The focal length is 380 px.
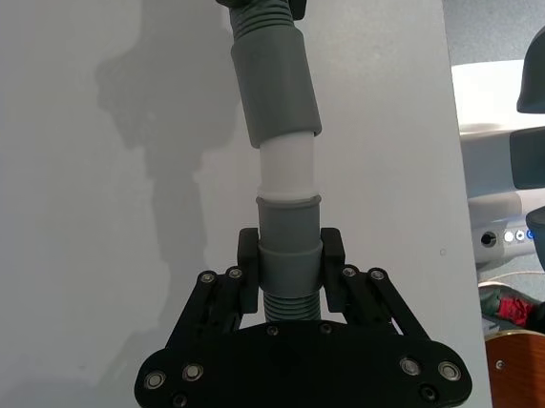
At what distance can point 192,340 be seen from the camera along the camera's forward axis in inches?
4.98

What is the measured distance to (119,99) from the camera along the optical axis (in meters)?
0.246

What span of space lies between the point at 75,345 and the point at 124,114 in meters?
0.151

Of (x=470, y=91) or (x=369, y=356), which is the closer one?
(x=369, y=356)

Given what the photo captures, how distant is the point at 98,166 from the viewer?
244 mm

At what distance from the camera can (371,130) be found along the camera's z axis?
0.877 feet

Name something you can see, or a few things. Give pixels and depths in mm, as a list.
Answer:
- brown wooden seat (537,379): 623 mm

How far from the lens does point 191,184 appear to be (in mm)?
254

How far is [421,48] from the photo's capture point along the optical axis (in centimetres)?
26.9

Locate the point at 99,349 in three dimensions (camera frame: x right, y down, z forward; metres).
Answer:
(-0.111, 0.093, 0.242)

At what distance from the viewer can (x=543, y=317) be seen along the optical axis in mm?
947

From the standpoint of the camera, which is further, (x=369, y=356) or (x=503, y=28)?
(x=503, y=28)

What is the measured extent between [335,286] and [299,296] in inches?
0.71

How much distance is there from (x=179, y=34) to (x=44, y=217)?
0.148 metres

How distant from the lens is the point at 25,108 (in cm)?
23.6

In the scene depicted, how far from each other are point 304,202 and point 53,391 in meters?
0.208

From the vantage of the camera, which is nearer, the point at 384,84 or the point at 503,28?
the point at 384,84

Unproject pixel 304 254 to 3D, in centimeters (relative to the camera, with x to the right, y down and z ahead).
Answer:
(1.4, 2.2, 16.3)
